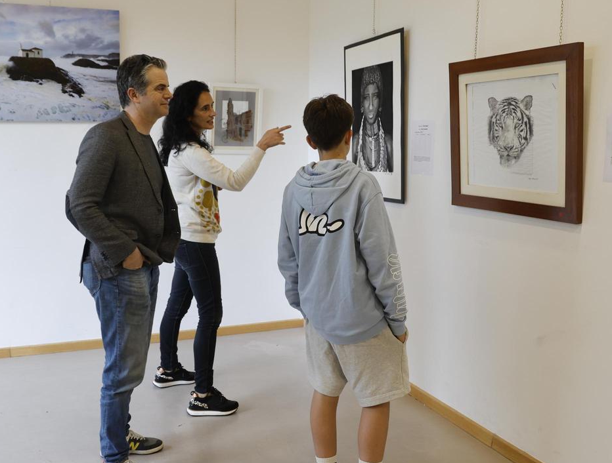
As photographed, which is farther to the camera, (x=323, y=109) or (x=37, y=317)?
(x=37, y=317)

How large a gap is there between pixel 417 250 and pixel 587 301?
1236mm

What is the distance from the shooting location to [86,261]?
256 cm

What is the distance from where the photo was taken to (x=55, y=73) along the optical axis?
4.29 metres

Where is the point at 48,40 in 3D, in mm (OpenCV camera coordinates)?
(-1640, -1213, 4253)

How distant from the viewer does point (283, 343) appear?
15.6ft

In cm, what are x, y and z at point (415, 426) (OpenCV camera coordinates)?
(55, 98, 333)

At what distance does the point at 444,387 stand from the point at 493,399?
41cm

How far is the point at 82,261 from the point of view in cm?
257

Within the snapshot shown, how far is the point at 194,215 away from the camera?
10.9 feet

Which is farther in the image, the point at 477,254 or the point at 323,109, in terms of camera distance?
the point at 477,254

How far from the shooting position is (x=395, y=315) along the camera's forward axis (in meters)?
2.26

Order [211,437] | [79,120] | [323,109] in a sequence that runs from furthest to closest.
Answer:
[79,120]
[211,437]
[323,109]

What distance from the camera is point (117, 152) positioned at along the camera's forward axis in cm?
246

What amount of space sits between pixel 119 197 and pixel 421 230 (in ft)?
5.75

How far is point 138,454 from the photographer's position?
9.81 feet

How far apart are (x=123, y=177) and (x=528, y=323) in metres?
1.77

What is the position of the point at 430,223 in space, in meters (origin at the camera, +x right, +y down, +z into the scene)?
(0.66, -0.04, 3.56)

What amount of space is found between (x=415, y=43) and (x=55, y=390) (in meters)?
2.80

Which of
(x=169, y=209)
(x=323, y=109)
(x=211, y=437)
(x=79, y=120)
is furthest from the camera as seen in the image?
(x=79, y=120)

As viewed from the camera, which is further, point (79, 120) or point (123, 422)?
point (79, 120)

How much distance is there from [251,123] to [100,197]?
2.56 metres

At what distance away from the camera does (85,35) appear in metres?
4.34
